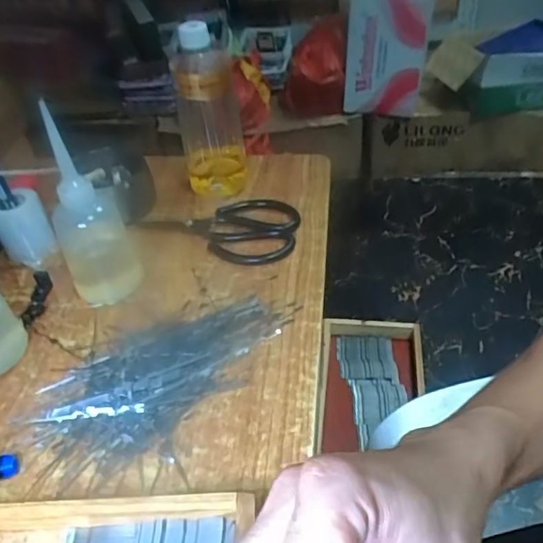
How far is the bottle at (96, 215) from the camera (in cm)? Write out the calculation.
Edges: (41, 97), (119, 301)
True size: about 19.4 cm
Size in pixels = sqrt((119 - 41)^2 + (301 - 97)^2) = 218 px
Focal length: about 530 px
Distance = focal length * true size / size in pixels = 530 * 19.4 / 218 = 47.2 cm
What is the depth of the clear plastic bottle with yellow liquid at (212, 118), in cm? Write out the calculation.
Edges: (193, 20), (221, 195)
True size: about 19.5 cm
Size in pixels = sqrt((221 - 193)^2 + (195 - 20)^2) = 177 px
Distance = focal length * true size / size in pixels = 530 * 19.5 / 177 = 58.4 cm
